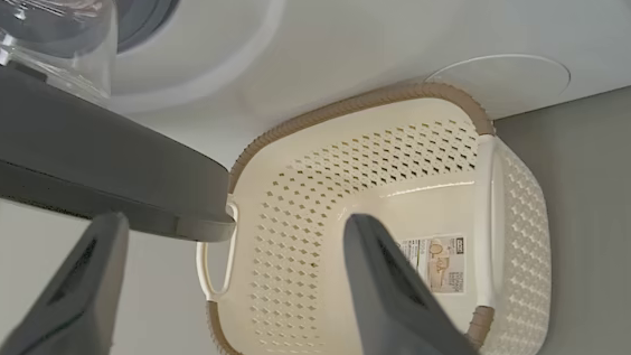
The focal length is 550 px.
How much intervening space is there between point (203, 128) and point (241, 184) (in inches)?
3.05

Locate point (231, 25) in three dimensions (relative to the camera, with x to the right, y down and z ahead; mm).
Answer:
(-66, -121, 425)

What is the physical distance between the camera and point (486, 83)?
1.522 feet

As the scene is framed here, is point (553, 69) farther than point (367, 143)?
No

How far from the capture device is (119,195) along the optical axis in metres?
0.191

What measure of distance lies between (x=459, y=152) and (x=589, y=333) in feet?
0.560

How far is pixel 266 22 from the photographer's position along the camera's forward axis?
406mm

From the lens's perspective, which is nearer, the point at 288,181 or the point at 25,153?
the point at 25,153

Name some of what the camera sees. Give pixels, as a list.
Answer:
- basket (397, 242)

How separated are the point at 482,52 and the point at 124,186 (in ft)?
1.009

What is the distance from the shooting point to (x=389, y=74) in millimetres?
456

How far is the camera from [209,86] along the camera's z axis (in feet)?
1.659

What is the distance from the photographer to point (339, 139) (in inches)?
21.77

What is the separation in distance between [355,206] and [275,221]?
0.308 ft

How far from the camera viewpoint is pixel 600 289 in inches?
18.22

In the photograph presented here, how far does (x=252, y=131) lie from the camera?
1.941 ft

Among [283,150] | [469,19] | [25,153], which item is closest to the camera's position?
[25,153]

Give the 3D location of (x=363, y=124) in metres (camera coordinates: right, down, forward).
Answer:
(0.043, -0.049, 0.520)
